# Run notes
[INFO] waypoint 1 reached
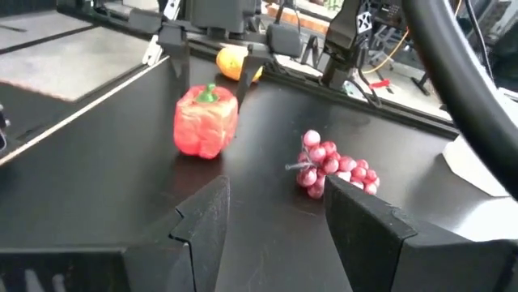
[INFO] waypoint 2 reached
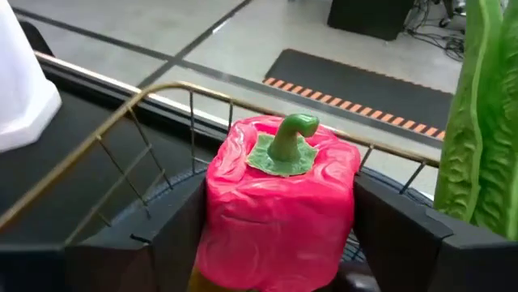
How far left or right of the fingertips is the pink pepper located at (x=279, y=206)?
left 0.3 cm
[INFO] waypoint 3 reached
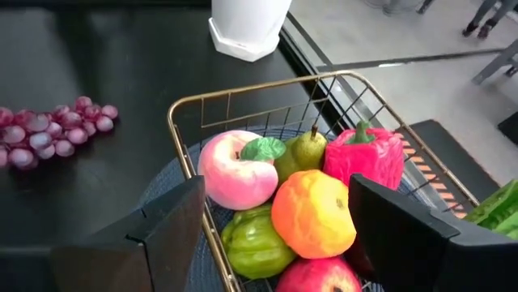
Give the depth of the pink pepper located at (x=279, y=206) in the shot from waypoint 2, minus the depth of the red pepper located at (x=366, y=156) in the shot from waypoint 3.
-14.1 cm
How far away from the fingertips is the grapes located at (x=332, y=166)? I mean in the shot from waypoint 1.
20.2 cm
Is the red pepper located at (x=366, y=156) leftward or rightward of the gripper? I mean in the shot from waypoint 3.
right
